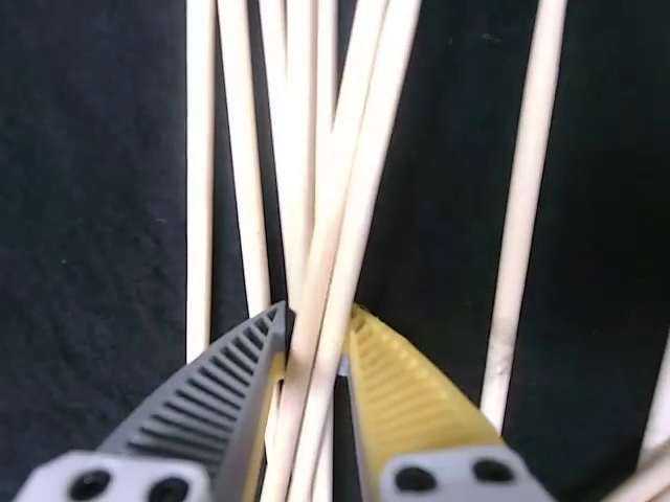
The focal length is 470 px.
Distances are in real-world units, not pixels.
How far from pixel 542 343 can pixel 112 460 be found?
0.116m

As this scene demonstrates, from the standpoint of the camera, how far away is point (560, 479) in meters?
0.154

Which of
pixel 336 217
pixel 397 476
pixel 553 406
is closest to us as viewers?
pixel 397 476

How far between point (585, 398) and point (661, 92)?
8.8 cm

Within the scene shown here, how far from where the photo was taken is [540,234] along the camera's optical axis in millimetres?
128

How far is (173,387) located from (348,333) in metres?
0.044

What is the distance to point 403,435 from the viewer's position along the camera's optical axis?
8.7cm

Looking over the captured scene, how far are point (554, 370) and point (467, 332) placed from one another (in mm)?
27

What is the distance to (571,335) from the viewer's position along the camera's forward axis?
13.7 centimetres

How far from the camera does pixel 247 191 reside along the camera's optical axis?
0.446 feet

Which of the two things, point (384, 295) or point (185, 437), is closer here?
point (185, 437)

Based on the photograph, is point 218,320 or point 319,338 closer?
point 319,338

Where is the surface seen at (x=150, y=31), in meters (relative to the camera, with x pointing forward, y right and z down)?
(0.126, -0.046, -0.056)

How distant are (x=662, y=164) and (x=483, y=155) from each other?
0.044m

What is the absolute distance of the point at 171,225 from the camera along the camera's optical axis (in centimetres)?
14.4

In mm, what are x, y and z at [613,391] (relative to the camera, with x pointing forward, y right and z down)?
(142, 87, 44)

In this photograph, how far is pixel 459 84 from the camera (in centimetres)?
12.0

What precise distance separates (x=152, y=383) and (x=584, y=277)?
0.459 feet

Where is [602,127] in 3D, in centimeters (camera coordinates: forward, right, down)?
(11.8, 6.9, -2.9)

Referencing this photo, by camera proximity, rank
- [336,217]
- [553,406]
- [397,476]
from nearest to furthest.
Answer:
1. [397,476]
2. [336,217]
3. [553,406]

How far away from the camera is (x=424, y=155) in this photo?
0.126 meters

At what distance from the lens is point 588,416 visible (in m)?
0.146

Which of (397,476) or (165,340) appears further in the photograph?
(165,340)
